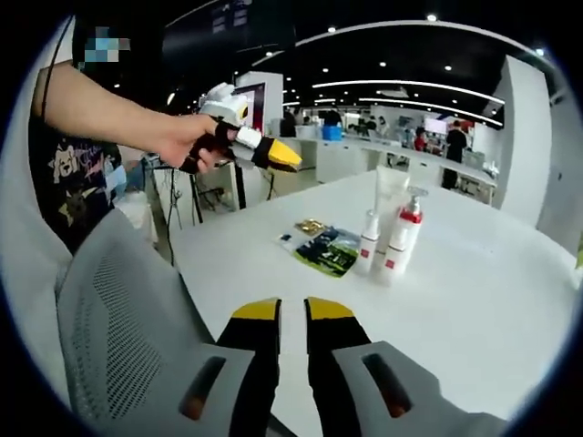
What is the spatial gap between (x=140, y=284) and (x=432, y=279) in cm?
49.2

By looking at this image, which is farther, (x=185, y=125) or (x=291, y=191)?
(x=291, y=191)

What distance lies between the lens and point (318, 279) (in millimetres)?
321

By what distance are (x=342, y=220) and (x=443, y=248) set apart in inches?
11.39

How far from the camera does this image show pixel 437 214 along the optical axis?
53.6 cm

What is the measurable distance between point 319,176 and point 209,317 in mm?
3126

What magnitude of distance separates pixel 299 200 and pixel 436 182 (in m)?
2.070

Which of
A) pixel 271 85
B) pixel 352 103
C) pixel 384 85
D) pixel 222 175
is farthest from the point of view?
pixel 352 103

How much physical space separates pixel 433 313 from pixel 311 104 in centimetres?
587.7

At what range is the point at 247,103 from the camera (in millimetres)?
279

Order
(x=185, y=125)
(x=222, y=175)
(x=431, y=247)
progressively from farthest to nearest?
1. (x=222, y=175)
2. (x=431, y=247)
3. (x=185, y=125)

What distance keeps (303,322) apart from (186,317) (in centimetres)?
18.3

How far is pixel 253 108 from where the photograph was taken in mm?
621

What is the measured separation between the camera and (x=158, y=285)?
23.5 centimetres

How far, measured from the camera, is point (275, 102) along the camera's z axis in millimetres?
4118

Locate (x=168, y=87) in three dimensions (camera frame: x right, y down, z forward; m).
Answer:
(-3.143, -3.221, 3.313)

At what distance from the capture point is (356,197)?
67.4 centimetres

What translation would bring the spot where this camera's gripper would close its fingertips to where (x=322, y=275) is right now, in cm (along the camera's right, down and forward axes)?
(4.2, 5.3, 20.1)

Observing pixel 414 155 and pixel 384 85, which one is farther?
pixel 384 85

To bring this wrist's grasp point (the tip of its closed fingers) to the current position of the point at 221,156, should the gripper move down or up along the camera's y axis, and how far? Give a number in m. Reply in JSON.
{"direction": "up", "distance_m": 0.149}

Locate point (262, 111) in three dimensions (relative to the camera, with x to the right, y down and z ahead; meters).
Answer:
(-0.108, -0.372, 0.616)

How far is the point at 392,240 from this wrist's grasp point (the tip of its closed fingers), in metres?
0.195

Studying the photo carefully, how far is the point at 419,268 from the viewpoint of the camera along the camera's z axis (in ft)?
1.054

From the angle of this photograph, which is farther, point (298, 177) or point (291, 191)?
point (298, 177)

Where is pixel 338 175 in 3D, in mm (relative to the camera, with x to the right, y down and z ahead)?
(713, -622, 2928)

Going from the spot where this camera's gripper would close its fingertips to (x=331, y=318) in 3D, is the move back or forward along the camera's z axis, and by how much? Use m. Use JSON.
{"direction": "back", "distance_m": 0.045}

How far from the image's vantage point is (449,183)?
8.989ft
